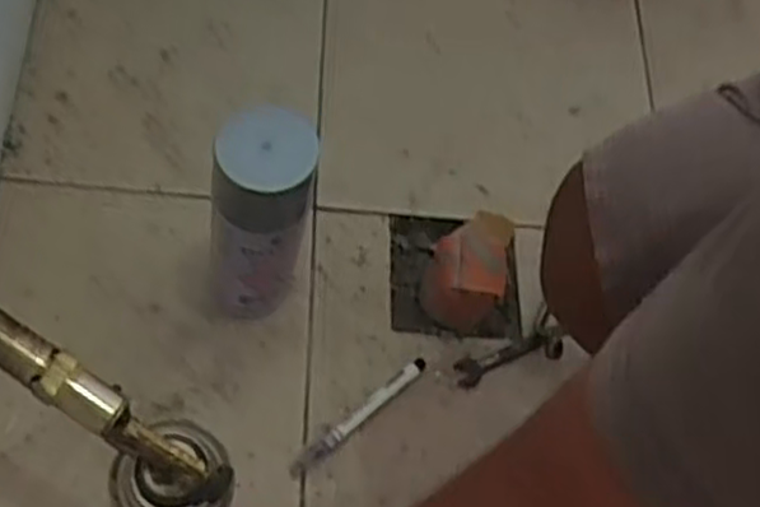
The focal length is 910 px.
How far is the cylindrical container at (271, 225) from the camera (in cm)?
62.6
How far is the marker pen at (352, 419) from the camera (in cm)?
67.0
